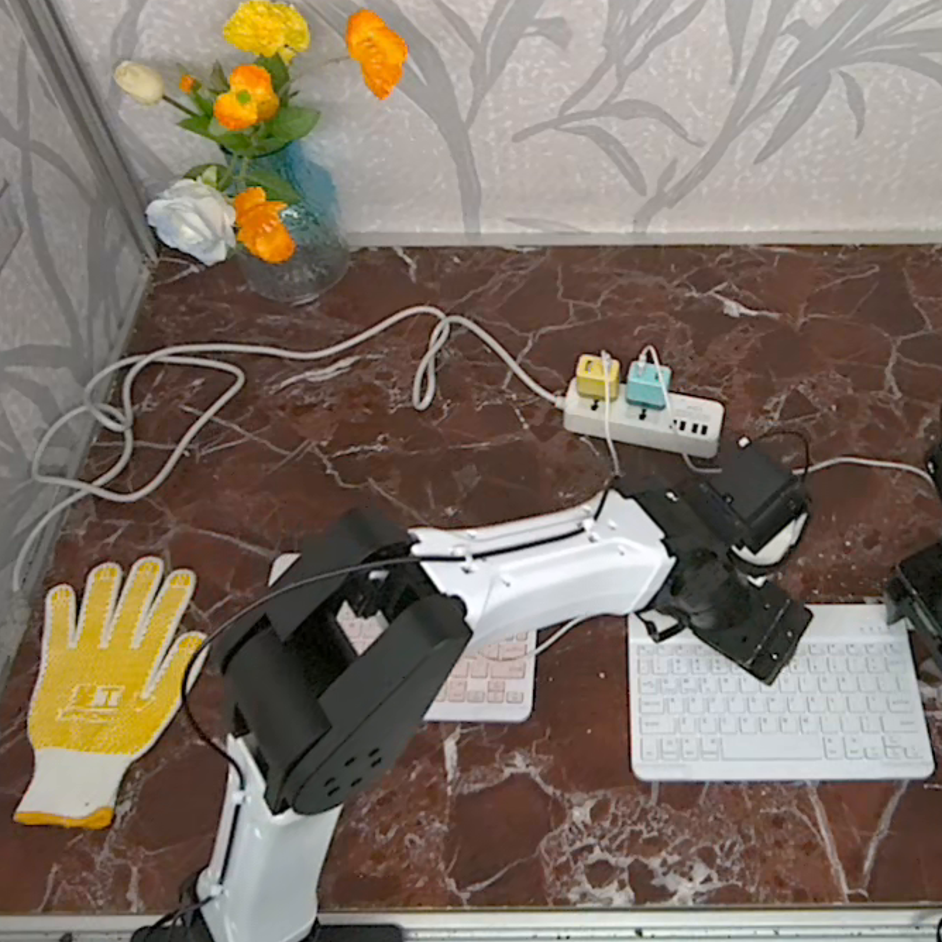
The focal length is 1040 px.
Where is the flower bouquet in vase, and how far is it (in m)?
(268, 205), 0.899 m
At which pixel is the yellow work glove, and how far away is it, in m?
(106, 683), 0.887 m
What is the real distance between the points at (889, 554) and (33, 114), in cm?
94.2
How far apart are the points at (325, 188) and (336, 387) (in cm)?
23.4
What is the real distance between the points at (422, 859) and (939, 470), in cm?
50.3
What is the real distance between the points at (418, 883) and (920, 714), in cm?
42.9
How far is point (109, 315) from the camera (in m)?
1.198
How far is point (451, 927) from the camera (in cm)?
78.3
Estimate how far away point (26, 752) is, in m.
0.855
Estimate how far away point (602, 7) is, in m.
1.045
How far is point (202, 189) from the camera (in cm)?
87.5
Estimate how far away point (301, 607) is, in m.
0.515
